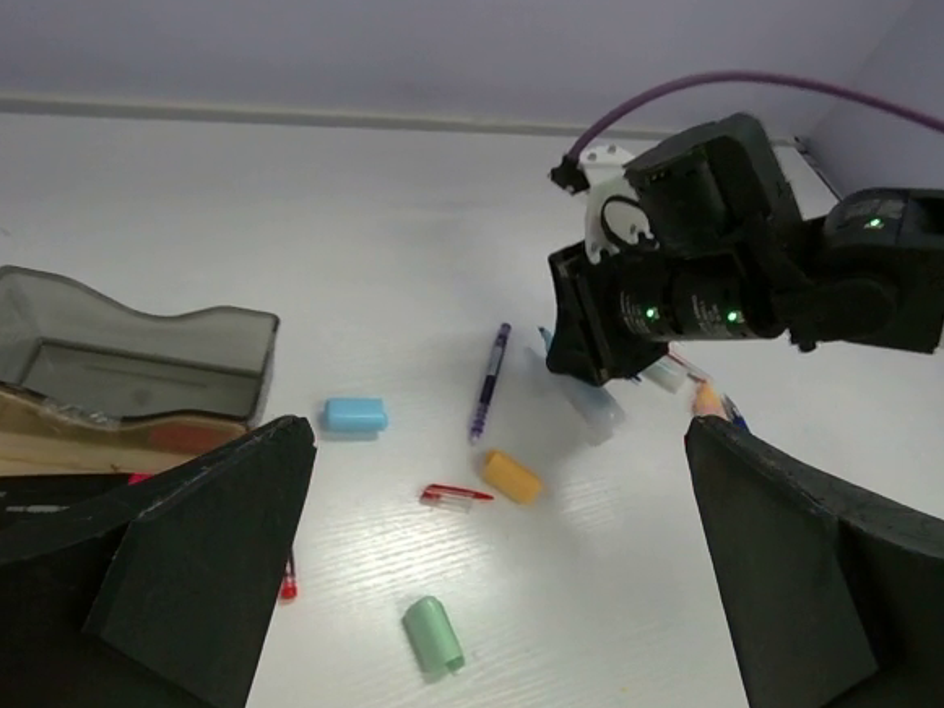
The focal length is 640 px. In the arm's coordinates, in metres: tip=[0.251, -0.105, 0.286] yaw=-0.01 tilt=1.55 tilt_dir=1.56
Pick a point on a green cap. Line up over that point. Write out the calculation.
Green cap: at (433, 640)
Where the gripper would land: (367, 676)
Error right in the image ≈ 0.035 m
Error up in the image ≈ 0.018 m
Image right, in the arm's axes = (cos(yaw), sin(yaw)) = (cos(-0.01), sin(-0.01)) = (1.000, -0.010)
Image up, in the arm's axes = (-sin(yaw), cos(yaw)) = (0.010, 1.000)
Move = error right × image right + error up × image up = 0.035 × (1.000, -0.010) + 0.018 × (0.010, 1.000) = (0.035, 0.018) m
Target = tip + move = (0.251, -0.105) + (0.035, 0.018) = (0.286, -0.087) m
Length of the move = √(0.035² + 0.018²) = 0.039 m
Lined up already (within 0.02 m)? 0.039 ≥ 0.02, so no
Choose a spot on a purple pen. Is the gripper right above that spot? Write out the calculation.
Purple pen: at (480, 414)
Where the gripper would land: (367, 676)
Error right in the image ≈ 0.057 m
Error up in the image ≈ 0.183 m
Image right, in the arm's axes = (cos(yaw), sin(yaw)) = (cos(-0.01), sin(-0.01)) = (1.000, -0.010)
Image up, in the arm's axes = (-sin(yaw), cos(yaw)) = (0.010, 1.000)
Move = error right × image right + error up × image up = 0.057 × (1.000, -0.010) + 0.183 × (0.010, 1.000) = (0.059, 0.182) m
Target = tip + move = (0.251, -0.105) + (0.059, 0.182) = (0.310, 0.077) m
Length of the move = √(0.059² + 0.182²) = 0.191 m
Lined up (within 0.02 m)? 0.191 ≥ 0.02, so no
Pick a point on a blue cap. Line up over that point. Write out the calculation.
Blue cap: at (346, 414)
Where the gripper would land: (367, 676)
Error right in the image ≈ -0.039 m
Error up in the image ≈ 0.158 m
Image right, in the arm's axes = (cos(yaw), sin(yaw)) = (cos(-0.01), sin(-0.01)) = (1.000, -0.010)
Image up, in the arm's axes = (-sin(yaw), cos(yaw)) = (0.010, 1.000)
Move = error right × image right + error up × image up = -0.039 × (1.000, -0.010) + 0.158 × (0.010, 1.000) = (-0.037, 0.158) m
Target = tip + move = (0.251, -0.105) + (-0.037, 0.158) = (0.214, 0.053) m
Length of the move = √((-0.037)² + 0.158²) = 0.162 m
Lined up already (within 0.02 m)? 0.162 ≥ 0.02, so no
